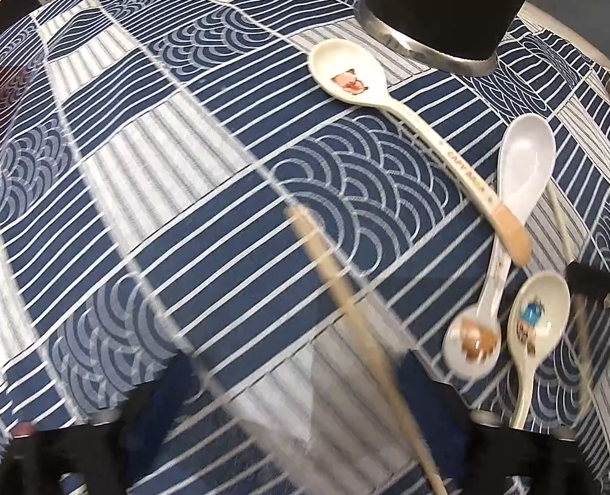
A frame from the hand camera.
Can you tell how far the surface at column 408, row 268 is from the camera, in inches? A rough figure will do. 5 in
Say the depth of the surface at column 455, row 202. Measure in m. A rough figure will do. 0.14 m
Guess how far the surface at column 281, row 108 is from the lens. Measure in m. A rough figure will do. 0.15 m
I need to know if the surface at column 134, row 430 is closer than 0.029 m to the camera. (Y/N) N
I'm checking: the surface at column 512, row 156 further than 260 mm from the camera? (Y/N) N
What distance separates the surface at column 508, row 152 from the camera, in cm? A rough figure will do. 13 cm
